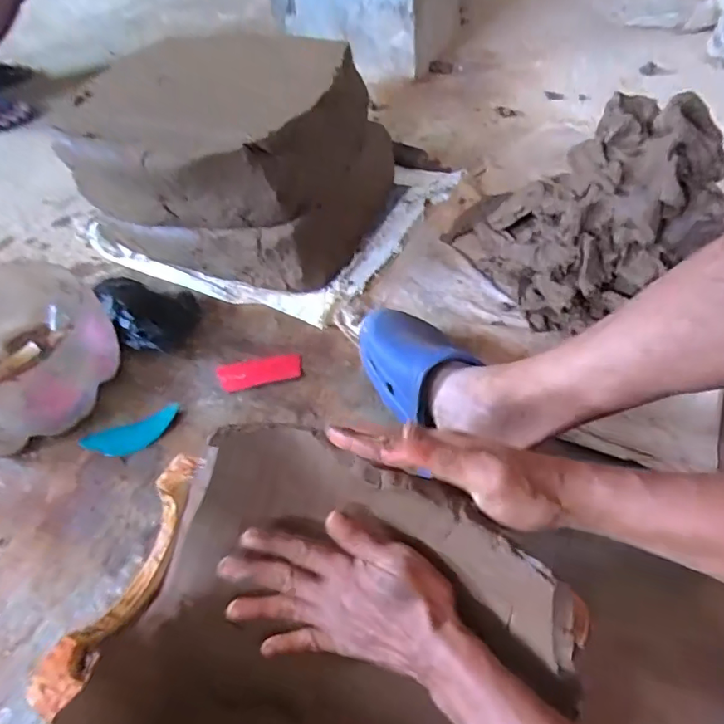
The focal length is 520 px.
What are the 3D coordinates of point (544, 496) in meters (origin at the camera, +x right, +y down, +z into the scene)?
(0.114, 0.084, 0.325)

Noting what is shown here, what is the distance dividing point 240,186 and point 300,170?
3.46 inches

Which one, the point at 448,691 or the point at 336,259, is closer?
the point at 448,691

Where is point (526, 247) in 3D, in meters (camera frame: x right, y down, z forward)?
(0.210, -0.147, 0.663)

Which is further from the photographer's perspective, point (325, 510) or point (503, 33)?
point (503, 33)

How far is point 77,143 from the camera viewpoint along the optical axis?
0.700 m

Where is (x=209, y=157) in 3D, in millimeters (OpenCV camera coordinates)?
(-185, -249, 633)

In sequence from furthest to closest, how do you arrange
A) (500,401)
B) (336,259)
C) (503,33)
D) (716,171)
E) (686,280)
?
(503,33), (336,259), (716,171), (500,401), (686,280)

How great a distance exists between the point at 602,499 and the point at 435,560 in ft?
0.454

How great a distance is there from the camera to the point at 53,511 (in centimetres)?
58.5

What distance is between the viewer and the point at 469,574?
396 millimetres

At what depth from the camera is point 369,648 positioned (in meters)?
0.395

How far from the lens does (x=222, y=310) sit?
2.553ft

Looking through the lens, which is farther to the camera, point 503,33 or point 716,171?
point 503,33

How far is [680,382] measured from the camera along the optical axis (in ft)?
1.353

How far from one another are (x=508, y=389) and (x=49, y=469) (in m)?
0.536

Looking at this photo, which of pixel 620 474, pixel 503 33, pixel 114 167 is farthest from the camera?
pixel 503 33

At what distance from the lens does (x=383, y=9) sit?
1.125m

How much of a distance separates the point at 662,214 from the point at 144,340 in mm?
644

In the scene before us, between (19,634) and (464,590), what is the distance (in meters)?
0.438

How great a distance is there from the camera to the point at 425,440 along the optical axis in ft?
1.080

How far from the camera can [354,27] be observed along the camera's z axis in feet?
3.858

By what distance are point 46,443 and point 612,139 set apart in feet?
2.476
